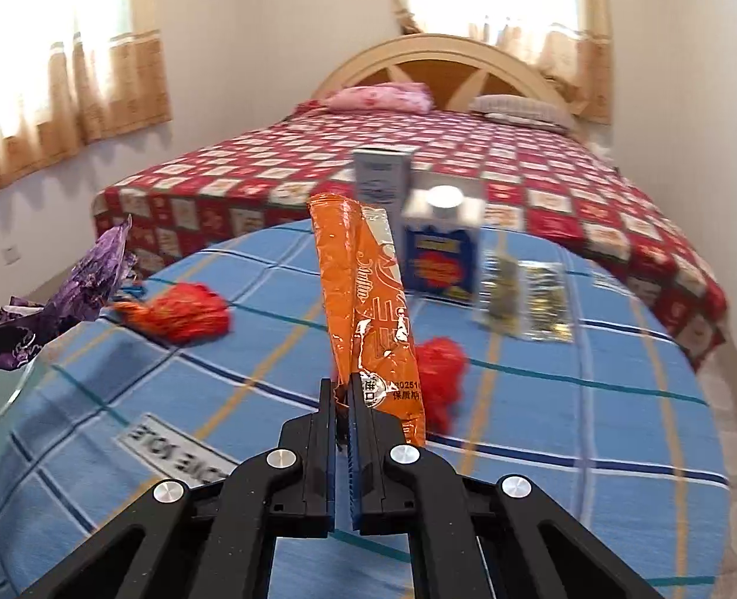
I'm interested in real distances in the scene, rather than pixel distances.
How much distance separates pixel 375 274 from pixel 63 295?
20.8cm

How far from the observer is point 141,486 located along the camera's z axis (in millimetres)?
165

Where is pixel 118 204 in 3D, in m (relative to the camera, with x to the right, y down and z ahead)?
(-0.726, -0.282, 0.853)

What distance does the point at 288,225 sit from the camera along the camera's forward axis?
1.522 ft

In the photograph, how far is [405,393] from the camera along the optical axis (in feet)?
0.43

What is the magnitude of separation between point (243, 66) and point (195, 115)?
0.67 metres

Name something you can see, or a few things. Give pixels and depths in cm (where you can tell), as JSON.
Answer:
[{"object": "grey box", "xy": [380, 179], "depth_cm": 33.0}, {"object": "long orange snack wrapper", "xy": [359, 293], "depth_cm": 15.1}, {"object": "red checked cover", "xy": [456, 158]}, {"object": "clear foil packet", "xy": [526, 301]}, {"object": "blue milk carton", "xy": [442, 246], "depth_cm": 32.7}]

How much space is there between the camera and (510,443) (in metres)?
0.20

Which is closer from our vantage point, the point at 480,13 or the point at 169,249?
the point at 169,249

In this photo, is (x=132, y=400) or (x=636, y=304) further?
(x=636, y=304)

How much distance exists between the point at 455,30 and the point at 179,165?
2.05 metres

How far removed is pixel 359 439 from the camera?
0.09 m

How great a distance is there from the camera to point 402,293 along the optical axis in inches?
6.21

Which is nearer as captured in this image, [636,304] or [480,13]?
[636,304]

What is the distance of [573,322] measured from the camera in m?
0.29

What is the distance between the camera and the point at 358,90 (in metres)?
1.93

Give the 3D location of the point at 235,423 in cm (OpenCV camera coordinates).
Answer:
(-8.6, 8.3, 21.7)

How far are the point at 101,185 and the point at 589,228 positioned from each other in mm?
2162
